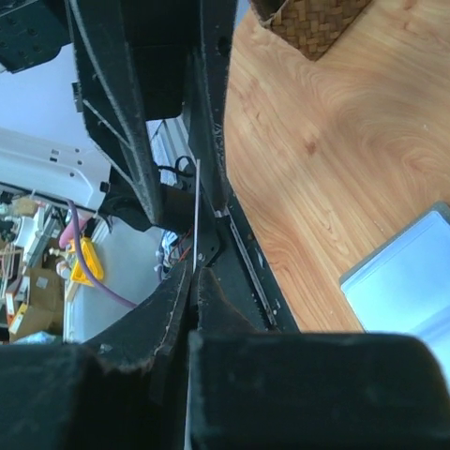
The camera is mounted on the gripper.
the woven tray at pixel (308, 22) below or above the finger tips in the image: Above
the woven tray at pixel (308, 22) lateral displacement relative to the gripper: Right by 11.1 centimetres
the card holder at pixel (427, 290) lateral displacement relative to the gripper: Right by 15.6 centimetres
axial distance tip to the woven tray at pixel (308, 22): 35.9 centimetres
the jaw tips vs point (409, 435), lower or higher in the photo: Higher
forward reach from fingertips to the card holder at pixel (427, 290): 6.0 centimetres
